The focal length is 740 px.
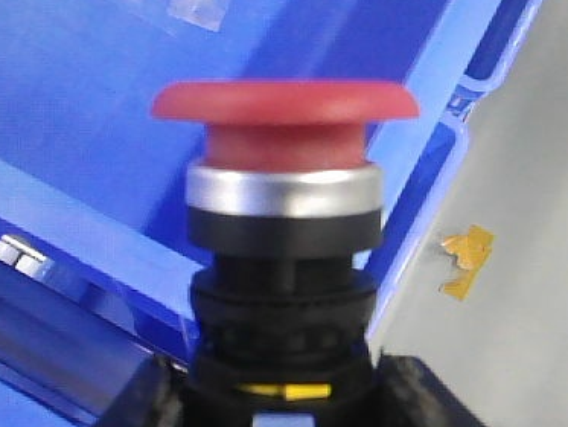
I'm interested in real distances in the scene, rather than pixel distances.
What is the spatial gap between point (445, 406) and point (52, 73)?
0.350 metres

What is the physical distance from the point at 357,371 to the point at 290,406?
0.012 metres

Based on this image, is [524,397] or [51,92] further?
[524,397]

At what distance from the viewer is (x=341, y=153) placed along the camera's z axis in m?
0.096

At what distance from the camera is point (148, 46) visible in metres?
0.417

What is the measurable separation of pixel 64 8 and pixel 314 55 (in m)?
0.140

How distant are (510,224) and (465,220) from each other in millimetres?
75

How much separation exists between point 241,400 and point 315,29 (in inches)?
13.92

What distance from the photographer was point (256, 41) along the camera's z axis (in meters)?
0.428

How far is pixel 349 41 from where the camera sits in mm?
400

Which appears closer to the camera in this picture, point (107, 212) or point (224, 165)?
point (224, 165)

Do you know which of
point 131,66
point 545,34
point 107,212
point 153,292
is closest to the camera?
point 153,292

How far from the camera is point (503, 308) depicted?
1.190 meters

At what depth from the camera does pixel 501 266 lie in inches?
47.83

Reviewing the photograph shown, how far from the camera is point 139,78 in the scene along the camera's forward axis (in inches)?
16.13

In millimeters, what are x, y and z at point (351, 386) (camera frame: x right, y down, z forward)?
(10, 25, 107)

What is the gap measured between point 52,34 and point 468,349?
918 mm

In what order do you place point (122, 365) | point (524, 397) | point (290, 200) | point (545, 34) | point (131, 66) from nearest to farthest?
point (290, 200), point (122, 365), point (131, 66), point (524, 397), point (545, 34)

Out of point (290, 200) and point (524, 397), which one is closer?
point (290, 200)

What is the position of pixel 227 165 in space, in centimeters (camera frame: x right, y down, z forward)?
(-0.7, -0.6, 9.7)

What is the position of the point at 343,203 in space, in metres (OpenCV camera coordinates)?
(0.008, -0.001, 0.096)

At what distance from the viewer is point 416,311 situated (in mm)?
1189

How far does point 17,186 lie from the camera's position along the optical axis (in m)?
0.213
